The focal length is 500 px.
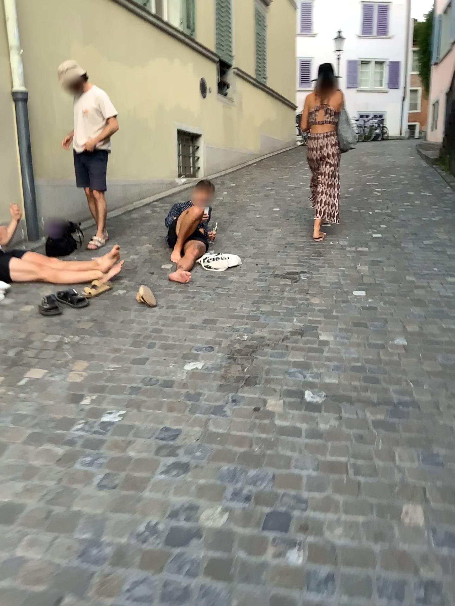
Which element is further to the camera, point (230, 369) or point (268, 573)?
point (230, 369)

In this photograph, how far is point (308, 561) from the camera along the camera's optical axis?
1.49m

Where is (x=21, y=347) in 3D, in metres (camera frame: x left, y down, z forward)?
(1.15, 0.29, 2.83)

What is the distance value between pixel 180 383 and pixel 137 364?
1.01 feet

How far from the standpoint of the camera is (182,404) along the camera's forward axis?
2.29m

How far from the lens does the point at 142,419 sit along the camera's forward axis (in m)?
2.19

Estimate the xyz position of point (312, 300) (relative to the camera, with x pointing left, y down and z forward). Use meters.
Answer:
(-0.60, 0.03, 3.50)

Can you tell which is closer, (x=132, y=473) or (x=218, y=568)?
(x=218, y=568)

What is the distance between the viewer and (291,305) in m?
3.43

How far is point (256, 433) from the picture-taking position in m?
2.10

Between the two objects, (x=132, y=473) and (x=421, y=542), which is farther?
(x=132, y=473)

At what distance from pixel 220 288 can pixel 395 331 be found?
1.33 metres

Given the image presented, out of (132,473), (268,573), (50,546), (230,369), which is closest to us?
(268,573)

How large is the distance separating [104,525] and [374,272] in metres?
3.03

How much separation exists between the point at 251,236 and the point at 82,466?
3.30 meters

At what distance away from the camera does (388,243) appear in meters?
4.77

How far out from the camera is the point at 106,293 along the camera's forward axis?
3699mm

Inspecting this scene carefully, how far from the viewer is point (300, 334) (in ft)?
9.86

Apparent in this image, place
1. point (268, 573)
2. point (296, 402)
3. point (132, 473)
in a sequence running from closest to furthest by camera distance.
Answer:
point (268, 573)
point (132, 473)
point (296, 402)

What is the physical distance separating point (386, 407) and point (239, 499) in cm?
88

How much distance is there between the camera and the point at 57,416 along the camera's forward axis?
86.8 inches

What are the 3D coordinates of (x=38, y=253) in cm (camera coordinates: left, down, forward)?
(160, -36, 427)

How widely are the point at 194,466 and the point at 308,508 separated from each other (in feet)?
1.48
